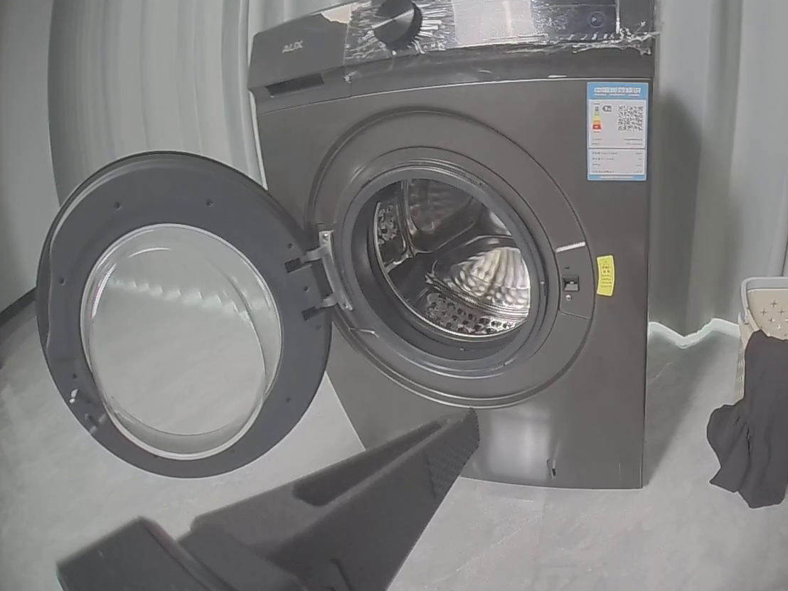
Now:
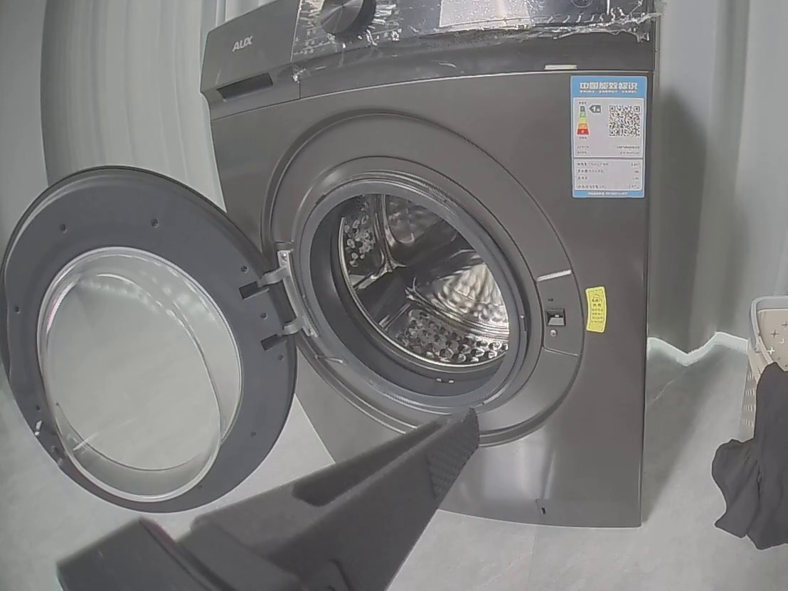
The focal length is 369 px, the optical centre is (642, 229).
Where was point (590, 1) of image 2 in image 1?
[603, 23]
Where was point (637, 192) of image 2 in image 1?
[641, 177]
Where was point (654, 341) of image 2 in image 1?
[654, 325]
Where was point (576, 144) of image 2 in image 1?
[591, 136]
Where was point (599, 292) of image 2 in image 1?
[608, 260]
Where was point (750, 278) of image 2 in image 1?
[744, 266]
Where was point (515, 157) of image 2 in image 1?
[541, 147]
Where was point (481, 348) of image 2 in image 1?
[496, 325]
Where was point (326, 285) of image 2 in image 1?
[361, 263]
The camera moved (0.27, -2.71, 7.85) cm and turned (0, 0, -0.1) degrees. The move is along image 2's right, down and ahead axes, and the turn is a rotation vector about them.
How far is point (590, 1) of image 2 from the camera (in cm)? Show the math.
In image 1: (603, 23)
Lens distortion: too large to triangulate
Depth by eye ≈ 27.8 cm
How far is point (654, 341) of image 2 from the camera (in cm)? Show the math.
In image 1: (654, 325)
Lens distortion: small
With the camera's turn undone = (654, 325) rotated by (0, 0, 0.1) degrees = (654, 325)
Parallax in y = 325 − 341 = -16 px
Pixels from centre = 325 − 229 = 96 px
Depth = (focal length × move down − pixels from centre × move ahead) / parallax = (369 × (-2.71) − 96 × 7.85) / (-16) = (-999.99 − 753.6) / (-16) = -1753.59 / (-16) = 109.6 cm
